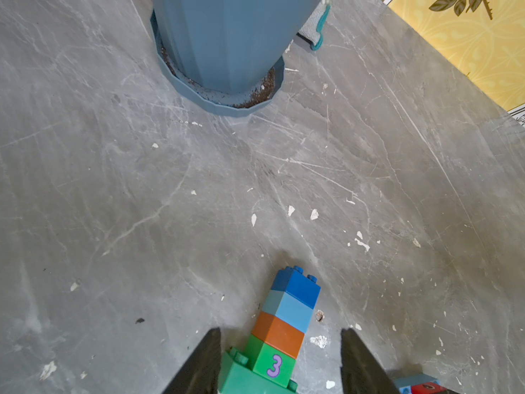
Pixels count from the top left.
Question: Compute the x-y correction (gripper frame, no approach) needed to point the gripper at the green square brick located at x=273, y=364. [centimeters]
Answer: left by 0.3cm and down by 9.0cm

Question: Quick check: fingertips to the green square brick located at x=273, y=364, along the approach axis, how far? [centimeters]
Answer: 4.7cm

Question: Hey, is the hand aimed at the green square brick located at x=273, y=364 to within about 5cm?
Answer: no

